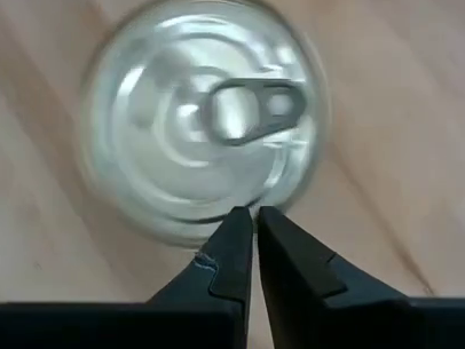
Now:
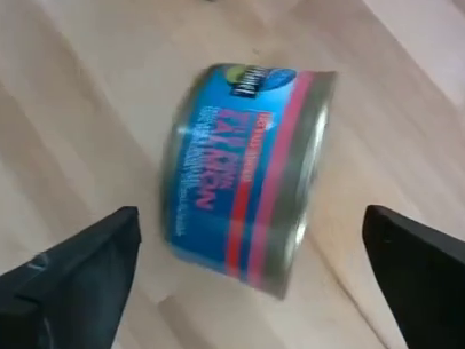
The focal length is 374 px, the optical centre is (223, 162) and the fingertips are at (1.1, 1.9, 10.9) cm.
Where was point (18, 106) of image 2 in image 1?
[23, 48]
